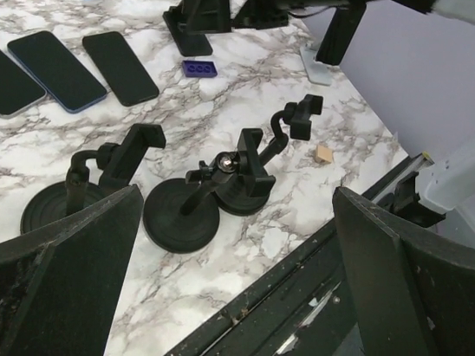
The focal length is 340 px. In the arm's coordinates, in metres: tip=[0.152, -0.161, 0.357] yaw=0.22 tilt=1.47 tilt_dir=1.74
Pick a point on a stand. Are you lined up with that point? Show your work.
Stand: pixel (70, 199)
Spot straight below the gripper: (122, 309)
Offset right in the image ≈ -0.084 m
Offset up in the image ≈ 0.088 m
Image right, in the arm's axes = (cos(yaw), sin(yaw)) = (cos(0.22), sin(0.22)) = (0.976, 0.218)
Image up, in the arm's axes = (-sin(yaw), cos(yaw)) = (-0.218, 0.976)
Move = offset right · image right + offset up · image up = -0.084 · (0.976, 0.218) + 0.088 · (-0.218, 0.976) = (-0.101, 0.068) m
Target = tip + move = (0.152, -0.161) + (-0.101, 0.068) = (0.051, -0.093) m
Distance to move = √((-0.101)² + 0.068²) = 0.122 m
Lined up (within 0.02 m)? 0.122 ≥ 0.02, so no
